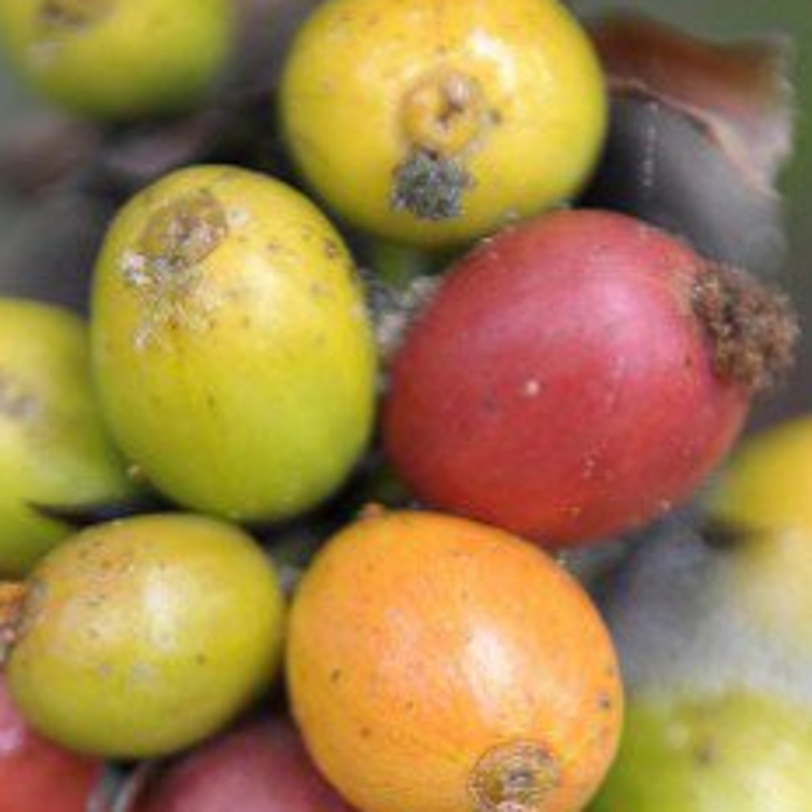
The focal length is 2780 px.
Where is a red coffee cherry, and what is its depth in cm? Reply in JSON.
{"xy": [579, 376], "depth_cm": 10.7}
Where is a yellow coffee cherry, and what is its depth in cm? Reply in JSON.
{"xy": [232, 344], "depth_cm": 10.4}
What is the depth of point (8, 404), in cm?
11.3
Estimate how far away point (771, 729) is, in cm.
12.0
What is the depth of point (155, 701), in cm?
10.8
